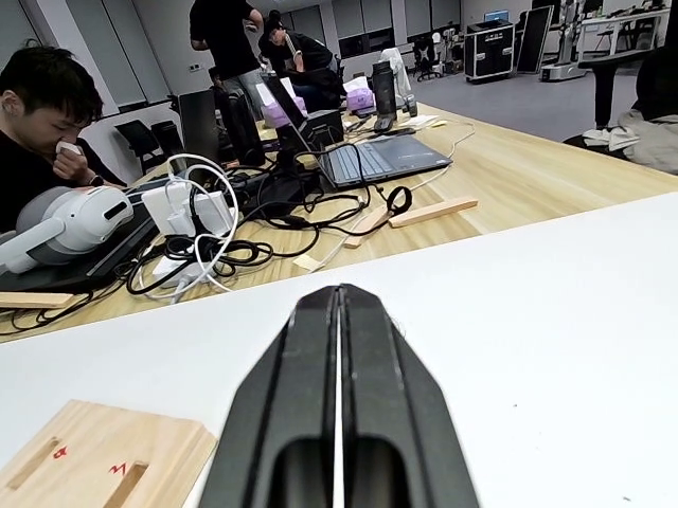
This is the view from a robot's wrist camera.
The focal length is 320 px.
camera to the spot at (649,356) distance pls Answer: 22.0 centimeters.
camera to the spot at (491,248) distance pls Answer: 36.5 centimeters.
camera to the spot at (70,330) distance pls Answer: 39.9 centimeters.
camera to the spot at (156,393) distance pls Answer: 28.7 centimeters.
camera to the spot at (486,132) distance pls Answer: 79.2 centimeters.
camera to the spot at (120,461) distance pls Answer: 21.2 centimeters.
